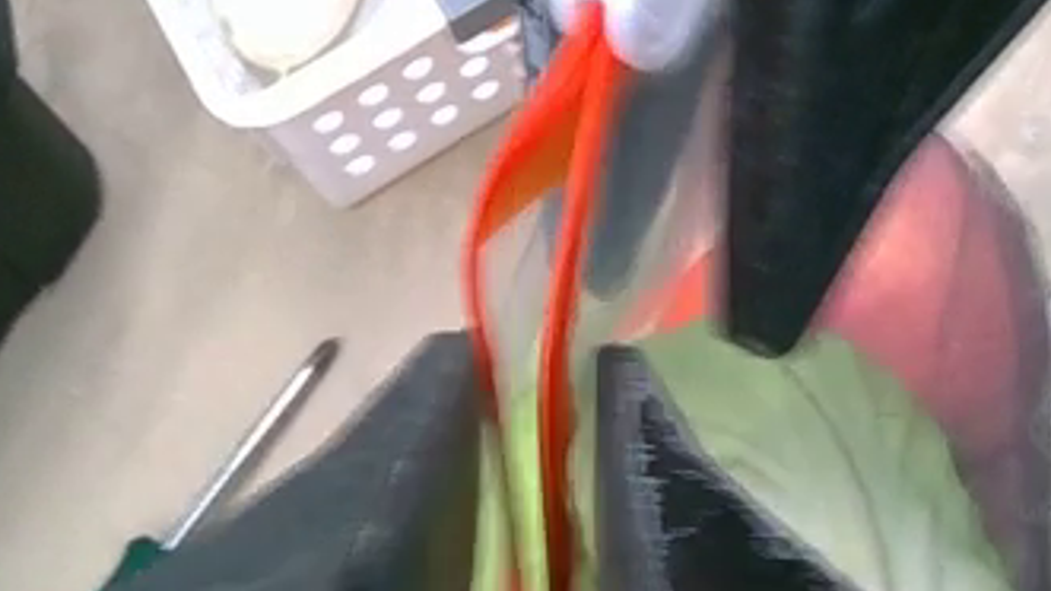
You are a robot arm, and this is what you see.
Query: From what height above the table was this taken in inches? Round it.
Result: Around 15 in.
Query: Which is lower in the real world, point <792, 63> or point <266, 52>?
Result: Point <266, 52>.
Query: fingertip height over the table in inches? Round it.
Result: Around 9 in.
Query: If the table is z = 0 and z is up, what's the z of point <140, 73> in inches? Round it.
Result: Around 0 in.
